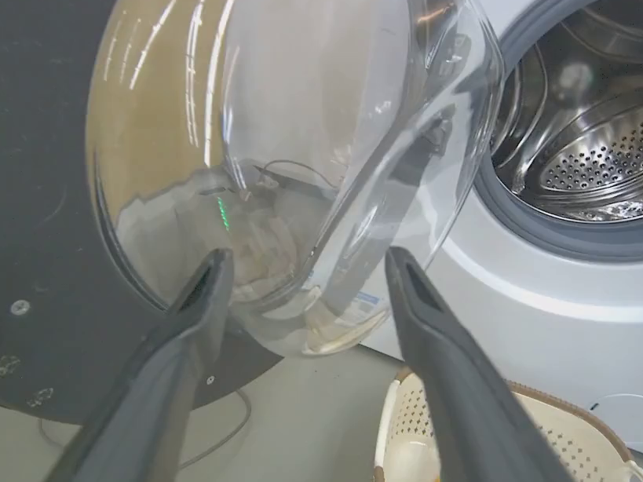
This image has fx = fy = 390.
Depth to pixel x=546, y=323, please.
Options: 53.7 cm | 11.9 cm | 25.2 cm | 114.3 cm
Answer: 53.7 cm
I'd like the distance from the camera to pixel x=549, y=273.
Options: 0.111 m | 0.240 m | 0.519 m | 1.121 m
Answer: 0.519 m
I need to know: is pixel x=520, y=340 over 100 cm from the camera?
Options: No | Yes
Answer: No
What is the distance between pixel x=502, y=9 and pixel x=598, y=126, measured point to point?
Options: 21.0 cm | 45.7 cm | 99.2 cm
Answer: 45.7 cm
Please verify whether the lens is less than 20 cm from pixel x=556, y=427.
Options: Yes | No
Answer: No
